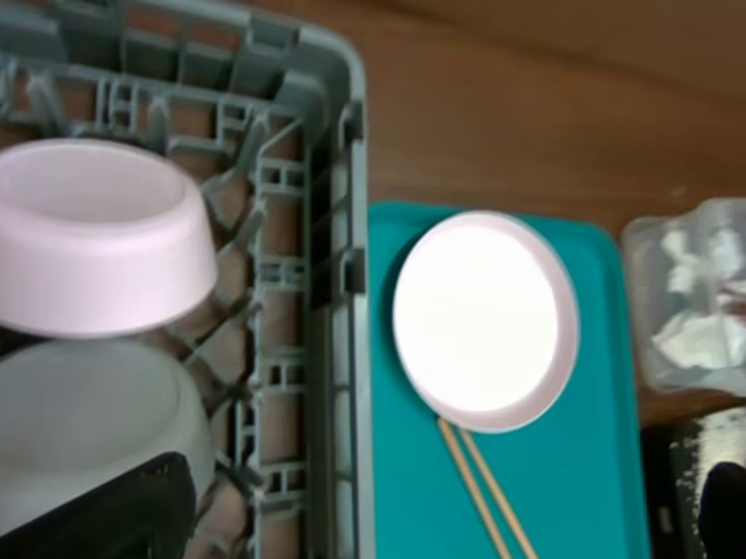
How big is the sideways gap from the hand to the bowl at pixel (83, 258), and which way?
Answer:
Left: 15.8 cm.
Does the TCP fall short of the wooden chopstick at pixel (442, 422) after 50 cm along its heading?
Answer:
No.
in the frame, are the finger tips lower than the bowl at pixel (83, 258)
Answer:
Yes.
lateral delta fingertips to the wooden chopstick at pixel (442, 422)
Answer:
Left: 0.6 cm.
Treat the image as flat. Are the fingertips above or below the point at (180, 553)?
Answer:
Above.
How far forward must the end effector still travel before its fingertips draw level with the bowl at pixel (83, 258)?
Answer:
Roughly 13.9 cm.
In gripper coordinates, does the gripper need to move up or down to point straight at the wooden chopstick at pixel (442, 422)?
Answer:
Down.
